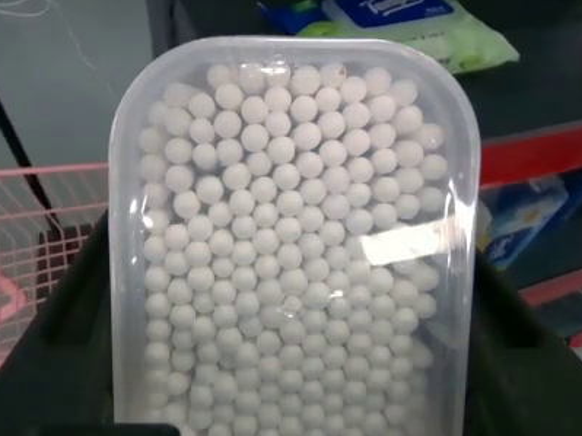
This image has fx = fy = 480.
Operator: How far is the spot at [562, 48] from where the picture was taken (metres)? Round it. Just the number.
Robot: 0.52
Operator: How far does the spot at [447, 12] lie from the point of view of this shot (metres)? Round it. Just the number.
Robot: 0.42
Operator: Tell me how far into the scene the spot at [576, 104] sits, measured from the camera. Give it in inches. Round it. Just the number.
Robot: 18
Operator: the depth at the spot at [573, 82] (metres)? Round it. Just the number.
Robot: 0.48
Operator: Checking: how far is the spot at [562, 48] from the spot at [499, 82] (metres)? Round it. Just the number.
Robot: 0.11
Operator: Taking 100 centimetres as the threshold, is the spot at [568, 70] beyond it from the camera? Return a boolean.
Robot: False
